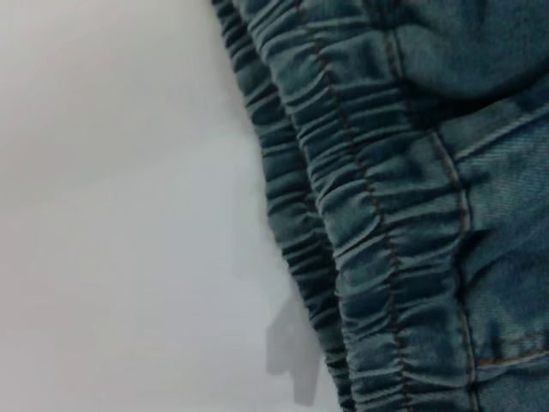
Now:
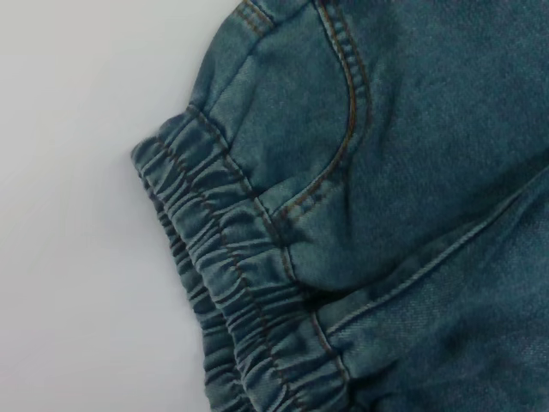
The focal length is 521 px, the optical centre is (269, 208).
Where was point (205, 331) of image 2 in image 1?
[266, 150]
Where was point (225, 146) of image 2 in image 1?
out of view
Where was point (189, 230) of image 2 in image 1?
[253, 2]
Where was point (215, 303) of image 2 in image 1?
[286, 106]
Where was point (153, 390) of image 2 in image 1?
[197, 221]
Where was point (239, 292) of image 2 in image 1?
[320, 91]
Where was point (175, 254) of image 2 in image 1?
[229, 44]
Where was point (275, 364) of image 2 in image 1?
[371, 188]
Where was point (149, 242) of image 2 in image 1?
[193, 26]
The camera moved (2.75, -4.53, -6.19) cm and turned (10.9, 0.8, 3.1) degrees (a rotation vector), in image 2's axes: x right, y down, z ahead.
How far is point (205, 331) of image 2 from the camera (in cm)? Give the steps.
Match in image 1: (266, 150)
Lens distortion: small
Corrected for the turn = (266, 150) rotated by (-10.9, -0.8, -3.1) degrees = (258, 250)
Parallax in y = 250 - 331 = -81 px
Pixels from centre = 250 - 208 = 42 px
Depth = (focal length * move down - pixels from centre * move ahead) / parallax = (521 * (-4.53) - 42 * (-6.19)) / (-81) = (-2360.13 - (-259.98)) / (-81) = -2100.15 / (-81) = 25.9 cm
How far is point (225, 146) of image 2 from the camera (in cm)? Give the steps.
Match in image 1: out of view, so can't triangulate
Depth by eye: about 25.4 cm
